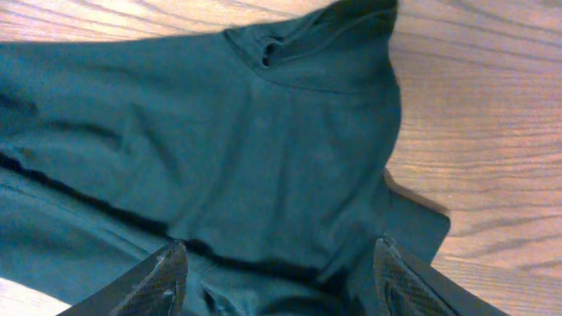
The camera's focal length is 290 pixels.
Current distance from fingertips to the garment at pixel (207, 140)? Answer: Approximately 0.230 m.
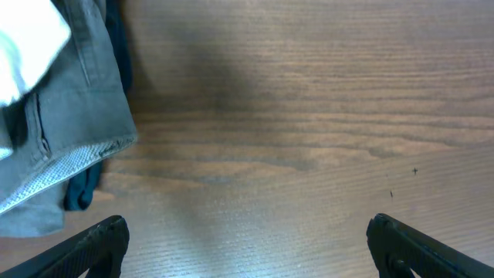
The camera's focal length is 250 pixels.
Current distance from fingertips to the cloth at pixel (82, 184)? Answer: Approximately 0.139 m.
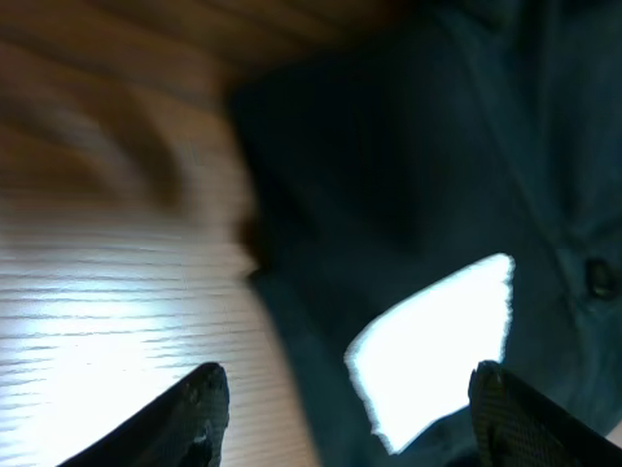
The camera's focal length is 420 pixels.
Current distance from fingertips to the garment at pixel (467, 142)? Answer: Approximately 0.086 m.
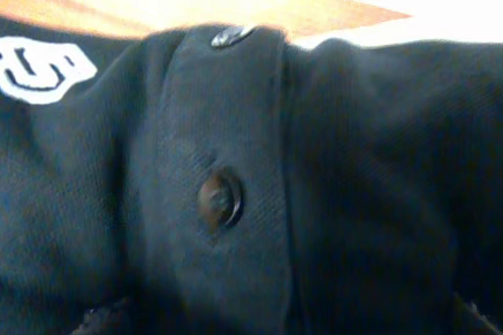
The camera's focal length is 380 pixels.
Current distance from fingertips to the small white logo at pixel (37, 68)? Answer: Approximately 0.086 m.
